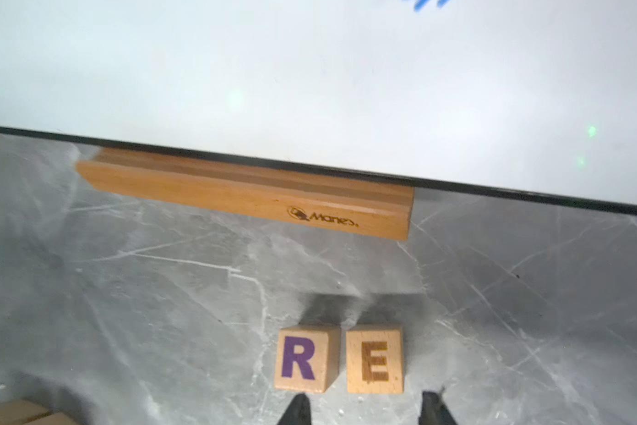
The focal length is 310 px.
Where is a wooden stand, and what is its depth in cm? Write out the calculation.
Pixel: (364, 208)
Opposite edges: (240, 213), (247, 166)
Size in the image = √((247 − 240)² + (213 − 166)²) = 48 px
Actual size ≈ 2.4 cm
Depth = focal length × actual size / size in the image = 310 × 2.4 / 48 = 15.5 cm
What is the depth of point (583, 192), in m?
0.13
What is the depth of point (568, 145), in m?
0.12
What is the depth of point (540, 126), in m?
0.11
